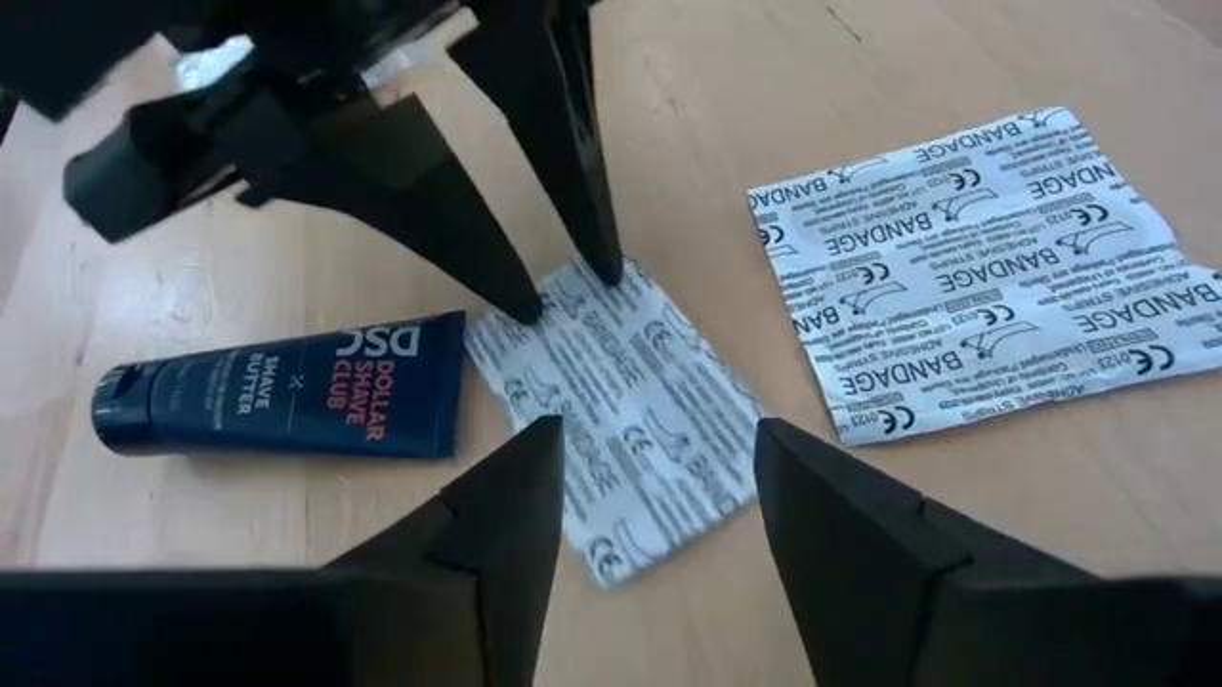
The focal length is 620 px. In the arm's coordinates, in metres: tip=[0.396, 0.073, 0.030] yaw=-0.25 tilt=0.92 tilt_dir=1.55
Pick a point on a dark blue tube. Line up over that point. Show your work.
Dark blue tube: pixel (346, 392)
Spot straight below the gripper: (706, 509)
Gap right in the picture ≈ -0.095 m
Gap up in the picture ≈ 0.036 m
Picture right, in the arm's axes = (cos(yaw), sin(yaw)) = (cos(-0.25), sin(-0.25)) = (0.969, -0.247)
Picture up, in the arm's axes = (-sin(yaw), cos(yaw)) = (0.247, 0.969)
Move = gap right × picture right + gap up × picture up = -0.095 × (0.969, -0.247) + 0.036 × (0.247, 0.969) = (-0.083, 0.058) m
Goal = tip + move = (0.396, 0.073) + (-0.083, 0.058) = (0.313, 0.131) m
Distance to move = √((-0.083)² + 0.058²) = 0.101 m
Lined up before the move (within 0.02 m)? 0.101 ≥ 0.02, so no
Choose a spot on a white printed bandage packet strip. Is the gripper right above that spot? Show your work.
White printed bandage packet strip: pixel (995, 292)
Spot straight below the gripper: (706, 509)
Gap right in the picture ≈ 0.075 m
Gap up in the picture ≈ 0.048 m
Picture right, in the arm's axes = (cos(yaw), sin(yaw)) = (cos(-0.25), sin(-0.25)) = (0.969, -0.247)
Picture up, in the arm's axes = (-sin(yaw), cos(yaw)) = (0.247, 0.969)
Move = gap right × picture right + gap up × picture up = 0.075 × (0.969, -0.247) + 0.048 × (0.247, 0.969) = (0.085, 0.028) m
Goal = tip + move = (0.396, 0.073) + (0.085, 0.028) = (0.481, 0.101) m
Distance to move = √(0.085² + 0.028²) = 0.089 m
Lined up (within 0.02 m)? 0.089 ≥ 0.02, so no
